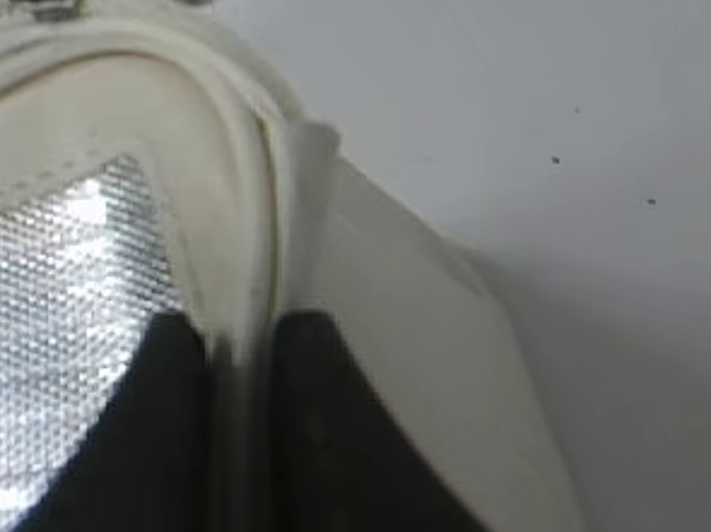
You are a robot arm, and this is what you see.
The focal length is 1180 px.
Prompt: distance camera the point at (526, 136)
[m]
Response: 0.245 m

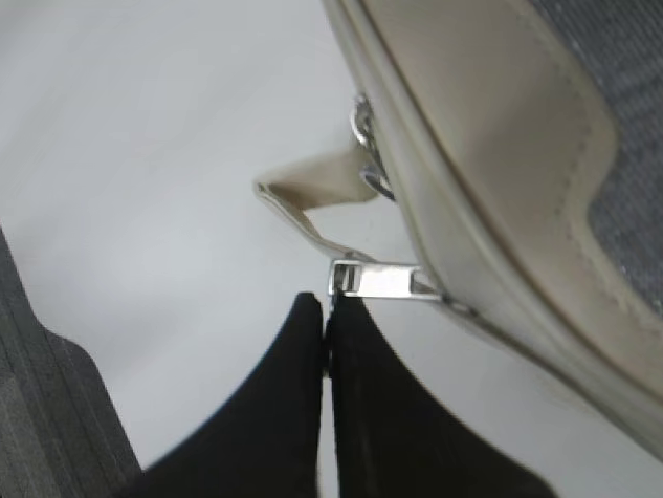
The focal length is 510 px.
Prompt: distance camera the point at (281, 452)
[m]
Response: 0.065 m

